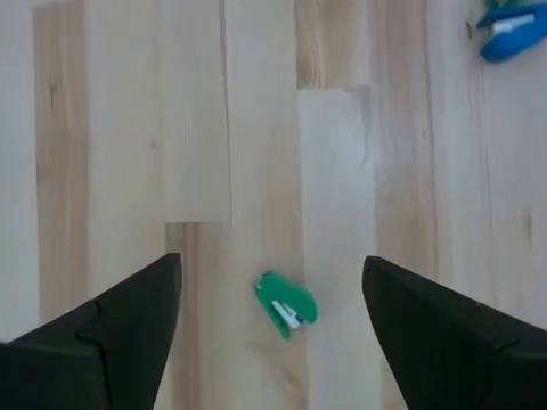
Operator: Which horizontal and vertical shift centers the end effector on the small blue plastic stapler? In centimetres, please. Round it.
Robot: right 14, then up 8
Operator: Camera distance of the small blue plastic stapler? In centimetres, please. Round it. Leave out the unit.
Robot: 20
